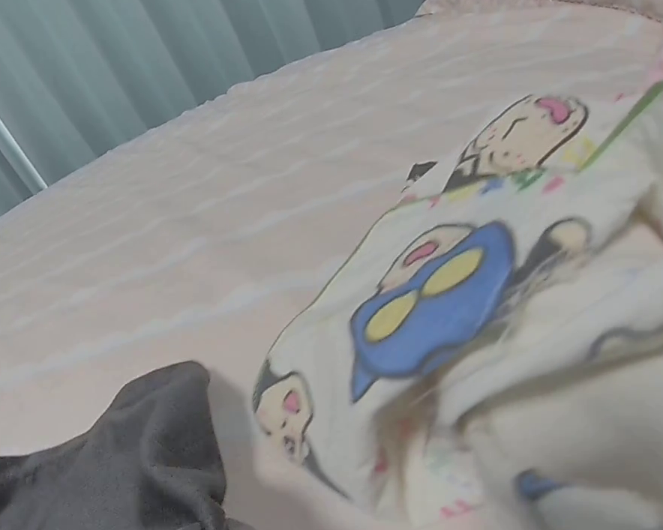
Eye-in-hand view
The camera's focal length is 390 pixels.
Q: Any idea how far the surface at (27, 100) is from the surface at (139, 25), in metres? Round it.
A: ~0.47 m
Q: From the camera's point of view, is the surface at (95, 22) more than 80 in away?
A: no
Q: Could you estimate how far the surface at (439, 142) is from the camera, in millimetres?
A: 277 mm, roughly.
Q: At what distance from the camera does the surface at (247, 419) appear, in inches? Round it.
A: Close to 5 in.
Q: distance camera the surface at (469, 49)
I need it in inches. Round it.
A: The depth is 18 in.
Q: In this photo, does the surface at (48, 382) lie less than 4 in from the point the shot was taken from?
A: no
